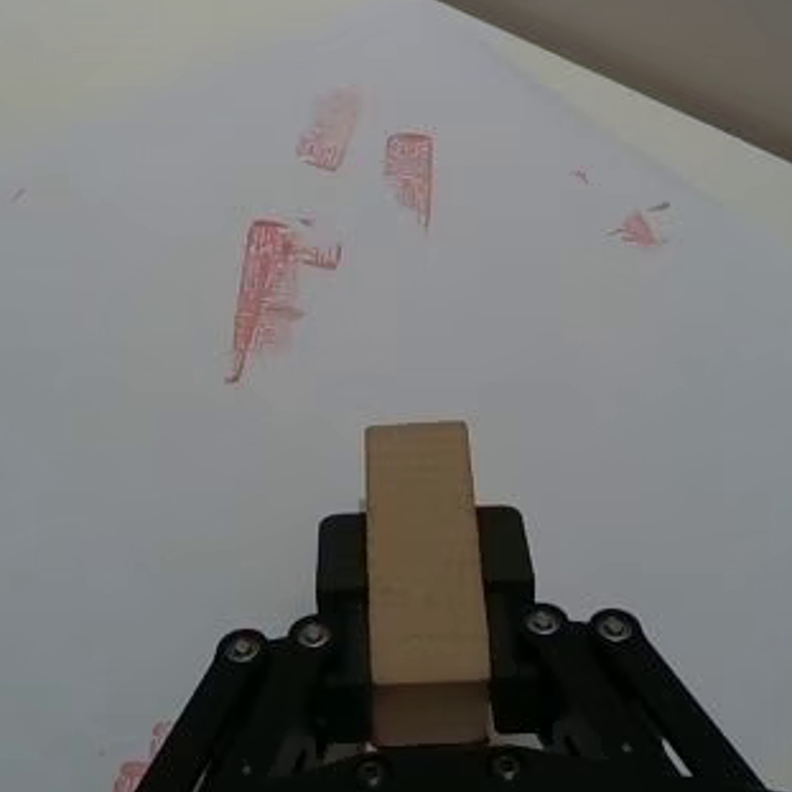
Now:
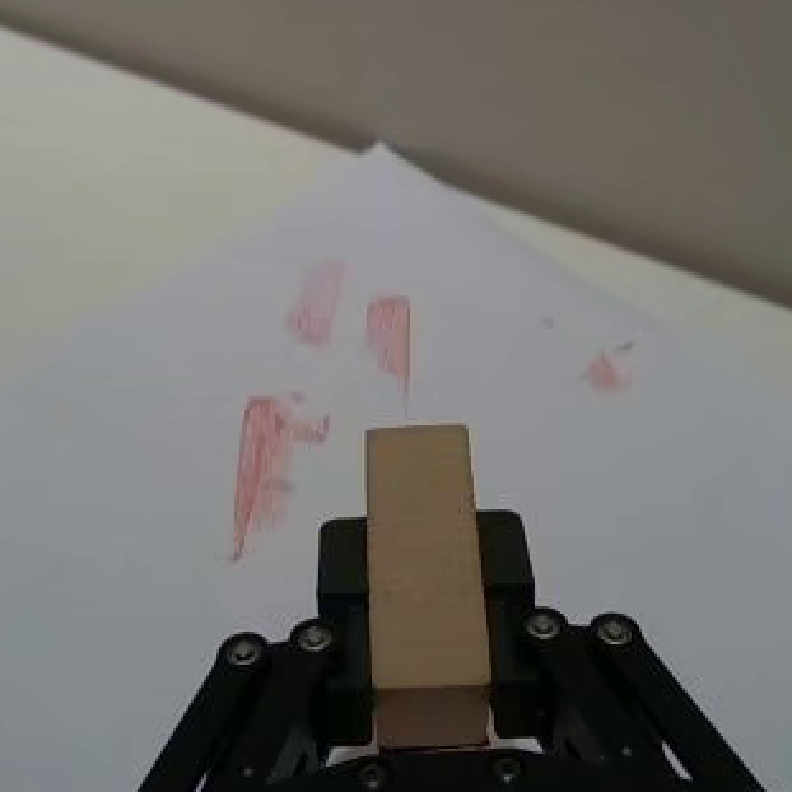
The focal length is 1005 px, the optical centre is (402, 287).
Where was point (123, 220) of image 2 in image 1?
[119, 18]
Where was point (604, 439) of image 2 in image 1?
[638, 300]
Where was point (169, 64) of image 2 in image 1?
out of view
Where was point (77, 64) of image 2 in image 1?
out of view
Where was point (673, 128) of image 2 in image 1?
out of view
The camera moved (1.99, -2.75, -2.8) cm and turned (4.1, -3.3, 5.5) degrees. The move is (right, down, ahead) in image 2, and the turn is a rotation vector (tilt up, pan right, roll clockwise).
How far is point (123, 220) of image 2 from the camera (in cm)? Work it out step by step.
Same point in image 1: (119, 18)
Lens distortion: small
With the camera's turn undone = (119, 18) rotated by (-4.1, 3.3, -5.5) degrees = (164, 122)
Shift in y = 122 - 220 = -98 px
Pixels from centre = 122 - 287 = -165 px
Depth = (focal length * move down - pixels from centre * move ahead) / shift = (1005 * (-2.75) - (-165) * (-2.8)) / (-98) = (-2763.75 - 462) / (-98) = -3225.75 / (-98) = 32.9 cm
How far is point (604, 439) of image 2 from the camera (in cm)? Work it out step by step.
Same point in image 1: (638, 300)
Lens distortion: small
With the camera's turn undone = (638, 300) rotated by (-4.1, 3.3, -5.5) degrees = (704, 347)
Shift in x = 704 - 604 = 100 px
Pixels from centre = 704 - 402 = 302 px
Depth = (focal length * move right - pixels from centre * move ahead) / shift = (1005 * 1.99 - 302 * (-2.8)) / 100 = (1999.95 - (-845.6)) / 100 = 2845.55 / 100 = 28.5 cm
